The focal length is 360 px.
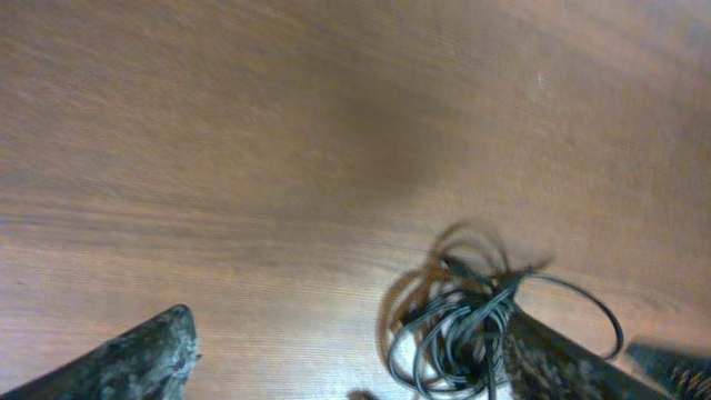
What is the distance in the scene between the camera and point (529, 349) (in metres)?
0.084

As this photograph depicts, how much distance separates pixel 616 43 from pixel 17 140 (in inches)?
22.28

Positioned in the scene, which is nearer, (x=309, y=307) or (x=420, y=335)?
(x=309, y=307)

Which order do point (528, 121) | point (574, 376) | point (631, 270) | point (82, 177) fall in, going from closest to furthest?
point (574, 376), point (82, 177), point (528, 121), point (631, 270)

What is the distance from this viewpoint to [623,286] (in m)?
0.451

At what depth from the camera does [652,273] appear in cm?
47.2

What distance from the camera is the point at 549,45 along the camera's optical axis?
0.376 metres

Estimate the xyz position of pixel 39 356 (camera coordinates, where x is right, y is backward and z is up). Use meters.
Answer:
(-0.208, -0.234, -0.101)

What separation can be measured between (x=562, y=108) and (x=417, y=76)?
0.184 metres

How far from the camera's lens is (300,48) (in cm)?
28.2

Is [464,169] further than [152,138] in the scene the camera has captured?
Yes

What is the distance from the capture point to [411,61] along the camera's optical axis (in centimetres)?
31.8

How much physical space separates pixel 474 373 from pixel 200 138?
0.329 m

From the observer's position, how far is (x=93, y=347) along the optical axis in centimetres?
24.5

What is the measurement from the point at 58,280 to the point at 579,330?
510mm

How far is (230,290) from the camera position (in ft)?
0.904

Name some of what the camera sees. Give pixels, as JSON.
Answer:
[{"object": "cables", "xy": [467, 327]}]

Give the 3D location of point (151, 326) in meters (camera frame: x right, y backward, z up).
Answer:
(-0.044, -0.077, -0.027)
